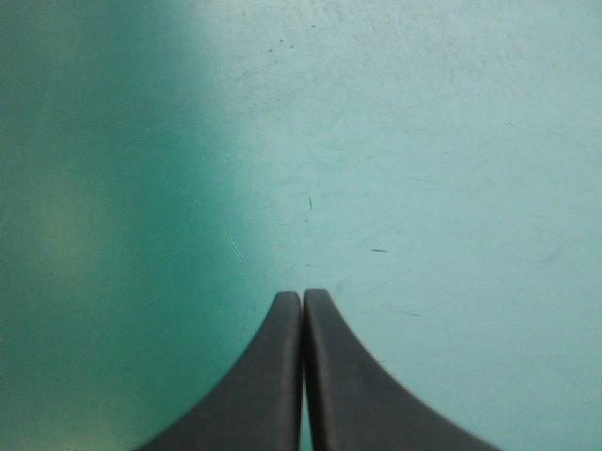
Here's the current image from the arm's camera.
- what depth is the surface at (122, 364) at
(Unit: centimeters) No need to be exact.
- 24 cm
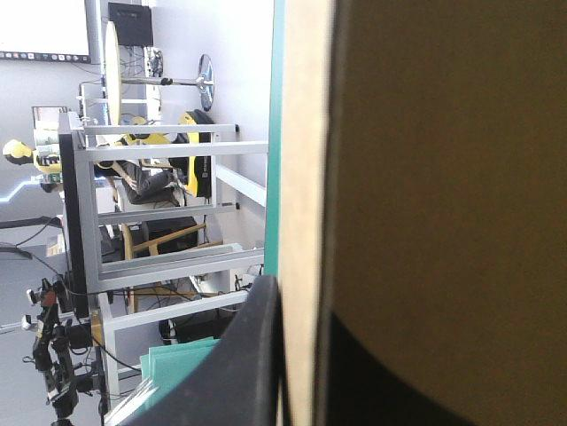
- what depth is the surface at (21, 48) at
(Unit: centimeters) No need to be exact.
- 461 cm
